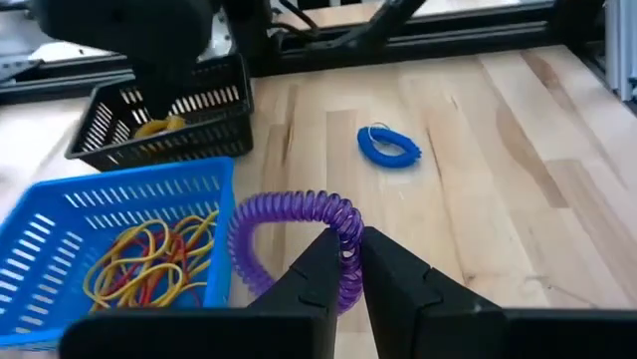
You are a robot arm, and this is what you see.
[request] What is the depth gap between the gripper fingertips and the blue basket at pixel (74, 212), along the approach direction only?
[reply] Roughly 12.5 centimeters
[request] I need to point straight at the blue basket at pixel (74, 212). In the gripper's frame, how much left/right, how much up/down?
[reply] 20.1 centimeters left and 5.0 centimeters down
